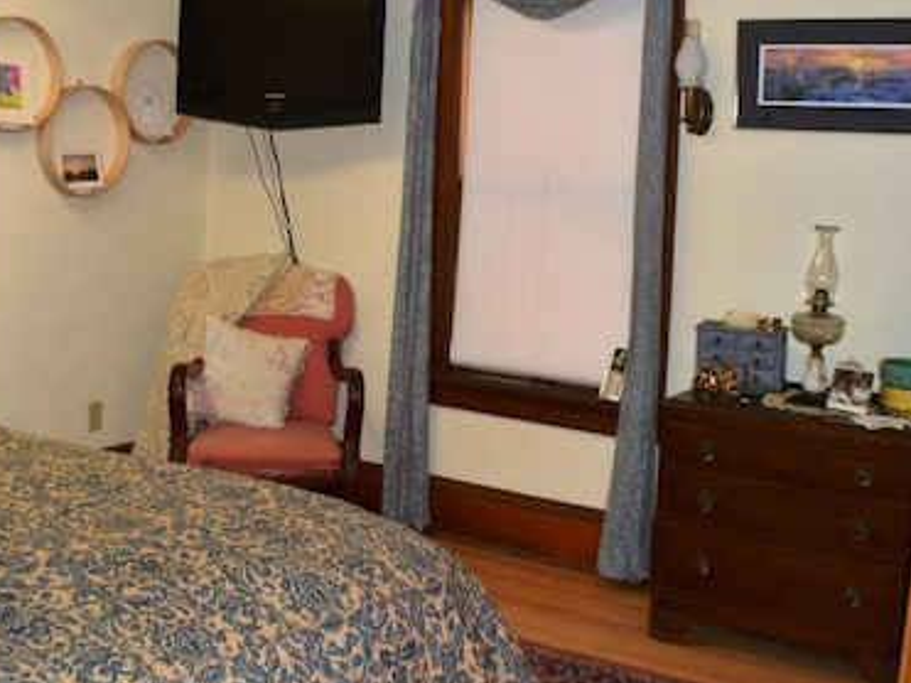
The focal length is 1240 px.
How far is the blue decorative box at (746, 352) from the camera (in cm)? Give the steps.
Edges: (694, 356), (786, 356)
Actual size ≈ 29.5 cm
Apparent size = 786 − 694 = 92 px
Depth = focal length × actual size ÷ apparent size = 1240 × 29.5 ÷ 92 = 397.6 cm
